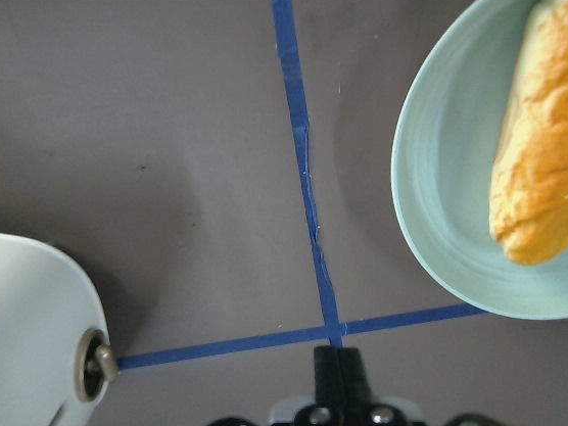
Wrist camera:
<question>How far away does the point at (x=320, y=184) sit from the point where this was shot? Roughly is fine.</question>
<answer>Depth: 0.28 metres.</answer>
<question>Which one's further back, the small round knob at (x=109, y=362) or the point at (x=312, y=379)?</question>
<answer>That's the point at (x=312, y=379).</answer>
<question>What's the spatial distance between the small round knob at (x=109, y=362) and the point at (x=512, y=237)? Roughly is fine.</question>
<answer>The distance is about 0.23 metres.</answer>
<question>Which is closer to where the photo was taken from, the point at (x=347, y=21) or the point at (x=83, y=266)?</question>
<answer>The closer one is the point at (x=347, y=21).</answer>
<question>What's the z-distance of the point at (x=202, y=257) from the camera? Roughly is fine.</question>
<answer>That's 0.29 metres.</answer>
